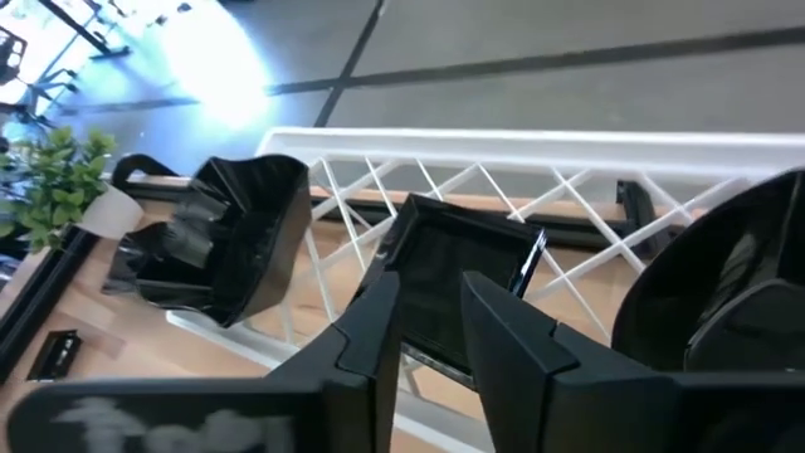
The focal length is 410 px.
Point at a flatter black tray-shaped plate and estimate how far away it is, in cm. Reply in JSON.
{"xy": [445, 239], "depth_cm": 17.3}
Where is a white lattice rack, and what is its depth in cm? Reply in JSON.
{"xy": [713, 162], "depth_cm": 15.1}
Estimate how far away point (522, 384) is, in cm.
6.8
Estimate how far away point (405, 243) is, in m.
0.18
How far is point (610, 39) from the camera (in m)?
1.47
